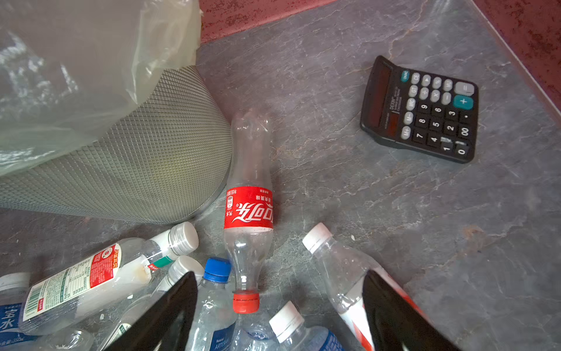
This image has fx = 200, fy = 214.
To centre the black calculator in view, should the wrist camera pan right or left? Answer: right
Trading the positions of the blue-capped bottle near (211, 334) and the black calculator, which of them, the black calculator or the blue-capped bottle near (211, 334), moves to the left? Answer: the black calculator
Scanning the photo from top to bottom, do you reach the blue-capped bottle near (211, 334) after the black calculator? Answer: yes
